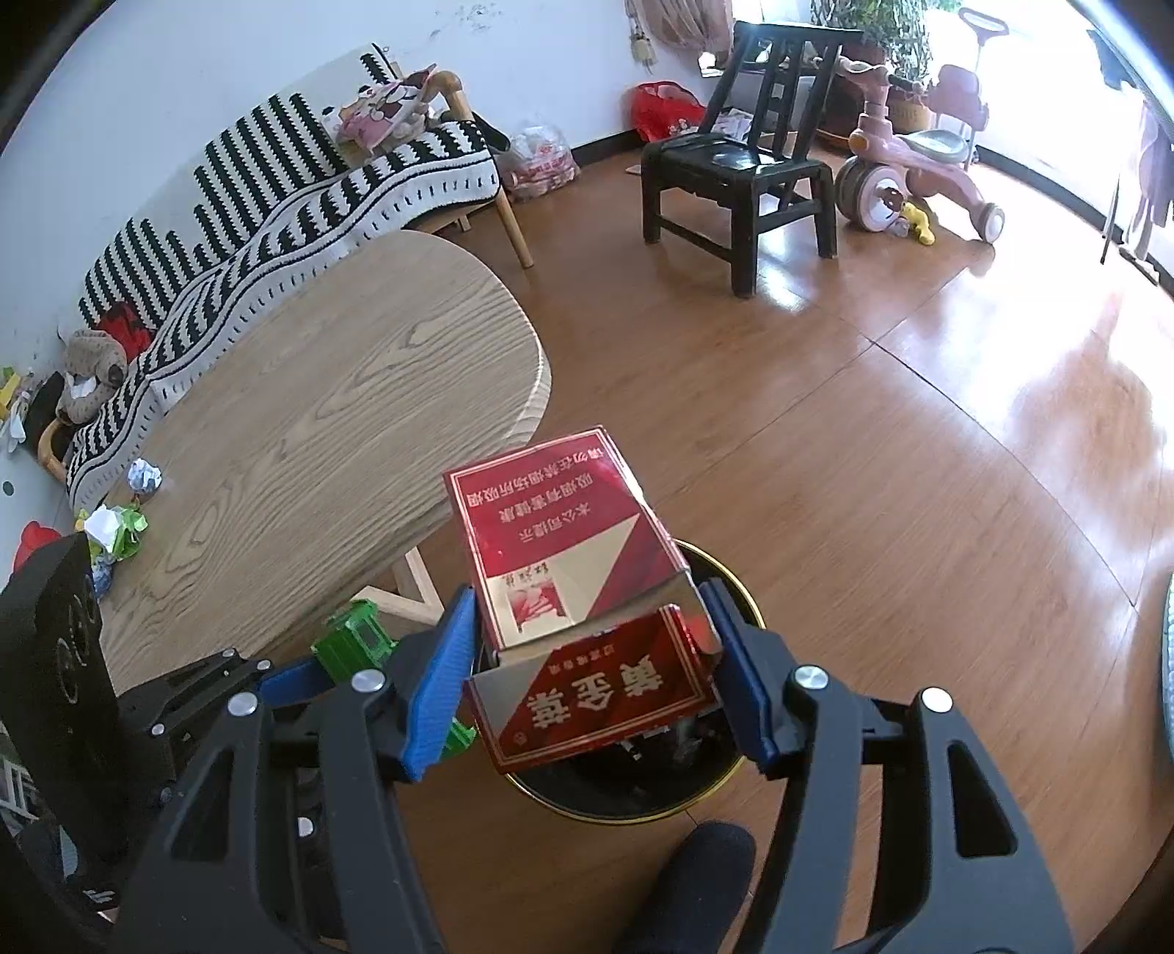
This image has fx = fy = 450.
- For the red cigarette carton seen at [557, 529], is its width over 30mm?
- yes
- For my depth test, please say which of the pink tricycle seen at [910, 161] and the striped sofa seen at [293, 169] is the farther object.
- the striped sofa
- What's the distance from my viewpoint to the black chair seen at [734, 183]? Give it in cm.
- 73.0cm
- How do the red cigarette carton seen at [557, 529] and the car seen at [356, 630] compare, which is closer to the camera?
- the red cigarette carton
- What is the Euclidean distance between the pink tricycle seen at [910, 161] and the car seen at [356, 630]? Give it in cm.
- 150.4cm
